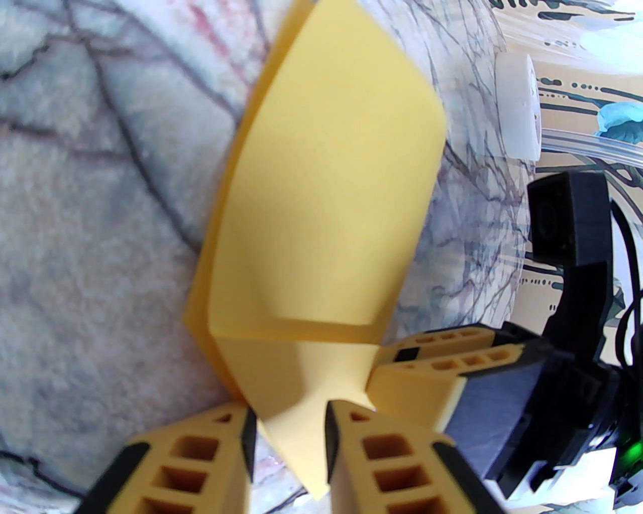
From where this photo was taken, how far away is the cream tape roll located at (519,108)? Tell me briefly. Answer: The camera is 227 millimetres from the cream tape roll located at (519,108).
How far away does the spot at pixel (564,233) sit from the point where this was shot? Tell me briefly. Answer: The spot at pixel (564,233) sits about 107 millimetres away.
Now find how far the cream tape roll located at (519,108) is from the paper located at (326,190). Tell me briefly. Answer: approx 259 millimetres
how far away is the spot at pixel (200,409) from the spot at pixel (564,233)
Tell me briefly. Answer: Roughly 156 millimetres.
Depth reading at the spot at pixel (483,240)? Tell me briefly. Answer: Estimated at 244 millimetres.
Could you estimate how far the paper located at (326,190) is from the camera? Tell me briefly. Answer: The camera is 98 millimetres from the paper located at (326,190).
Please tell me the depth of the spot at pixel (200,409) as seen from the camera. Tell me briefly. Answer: 83 millimetres or so.
